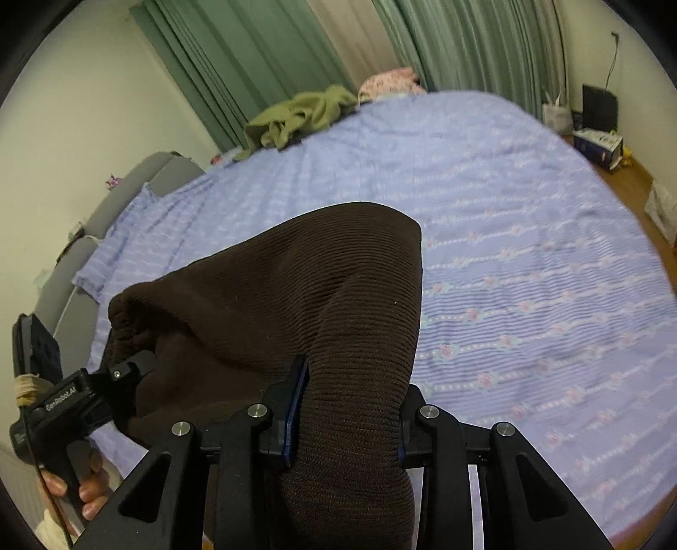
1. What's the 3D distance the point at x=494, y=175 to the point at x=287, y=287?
It's about 59.1 cm.
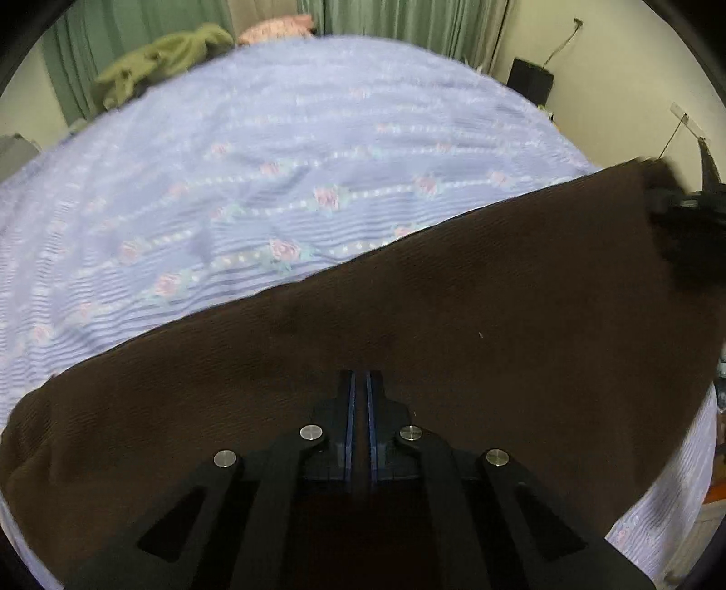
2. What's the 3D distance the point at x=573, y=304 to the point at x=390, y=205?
It's about 15.1 cm.
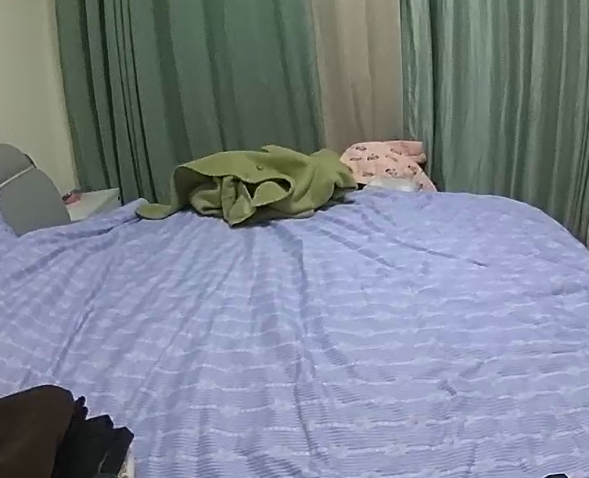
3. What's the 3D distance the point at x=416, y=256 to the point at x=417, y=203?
It's about 48.2 cm.
